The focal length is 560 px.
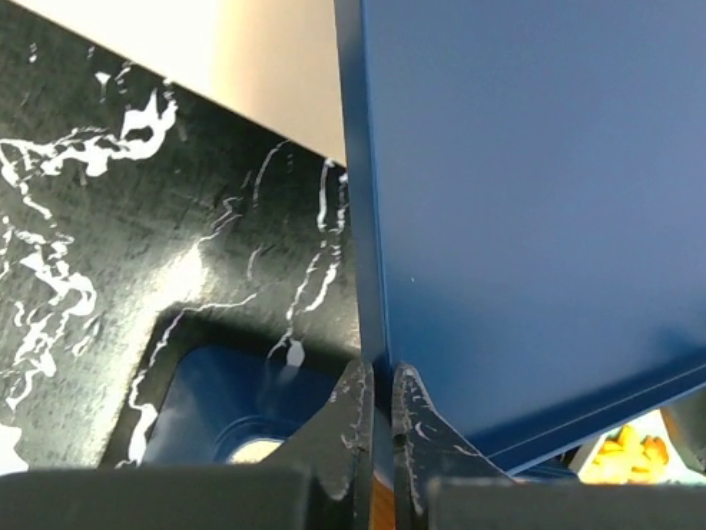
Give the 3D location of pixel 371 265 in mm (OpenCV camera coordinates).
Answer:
(5, 0, 137)

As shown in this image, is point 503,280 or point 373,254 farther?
point 503,280

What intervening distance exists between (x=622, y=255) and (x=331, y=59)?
14.8 centimetres

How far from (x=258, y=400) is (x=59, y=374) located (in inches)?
3.47

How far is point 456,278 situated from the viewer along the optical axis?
0.161m

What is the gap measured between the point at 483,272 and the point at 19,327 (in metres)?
0.182

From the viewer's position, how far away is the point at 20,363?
0.229m

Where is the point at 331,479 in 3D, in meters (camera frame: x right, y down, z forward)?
(-0.003, 0.029, 0.073)

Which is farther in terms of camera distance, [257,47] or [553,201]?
[257,47]

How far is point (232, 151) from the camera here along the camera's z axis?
24.5cm

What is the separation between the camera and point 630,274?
197mm

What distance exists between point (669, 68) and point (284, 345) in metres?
0.201

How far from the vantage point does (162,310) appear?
0.248 metres

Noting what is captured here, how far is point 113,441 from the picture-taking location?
251 mm

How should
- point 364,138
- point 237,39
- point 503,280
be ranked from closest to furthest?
point 364,138 → point 503,280 → point 237,39

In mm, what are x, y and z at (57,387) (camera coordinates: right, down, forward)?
(-122, 51, 237)

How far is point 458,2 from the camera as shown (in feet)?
0.501

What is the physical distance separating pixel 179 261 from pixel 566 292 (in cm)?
15.9

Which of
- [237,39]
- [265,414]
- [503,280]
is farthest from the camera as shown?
[237,39]

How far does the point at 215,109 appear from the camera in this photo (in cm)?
23.8

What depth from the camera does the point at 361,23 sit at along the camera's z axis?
0.422 ft

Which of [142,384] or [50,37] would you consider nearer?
[50,37]

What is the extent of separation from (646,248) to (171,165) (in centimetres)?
18.9
